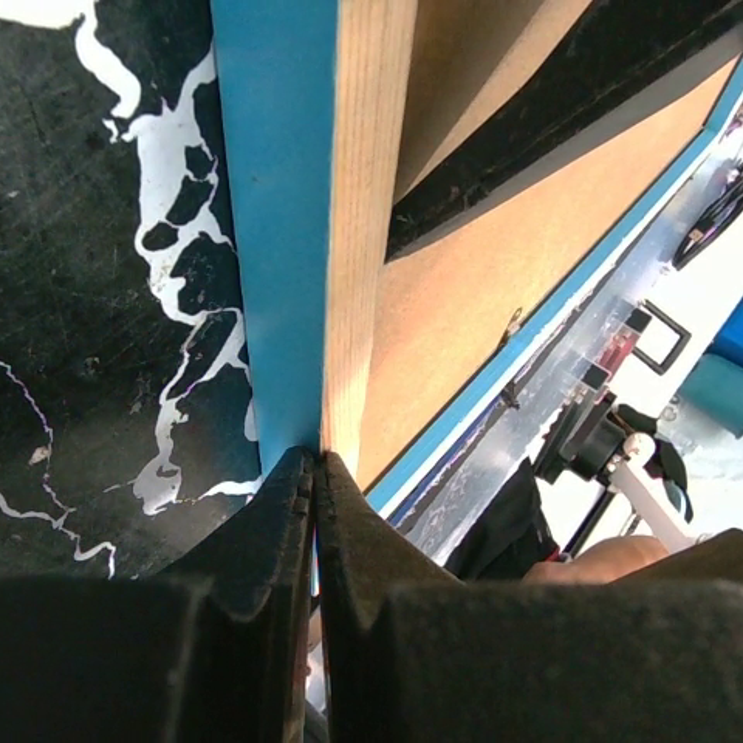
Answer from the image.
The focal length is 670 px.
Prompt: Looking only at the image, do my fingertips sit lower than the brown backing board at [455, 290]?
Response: yes

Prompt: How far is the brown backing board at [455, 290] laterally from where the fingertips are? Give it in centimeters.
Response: 4 centimeters to the right

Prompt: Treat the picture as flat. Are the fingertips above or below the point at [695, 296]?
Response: below

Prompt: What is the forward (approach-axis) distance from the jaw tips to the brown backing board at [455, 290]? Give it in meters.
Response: 0.06 meters

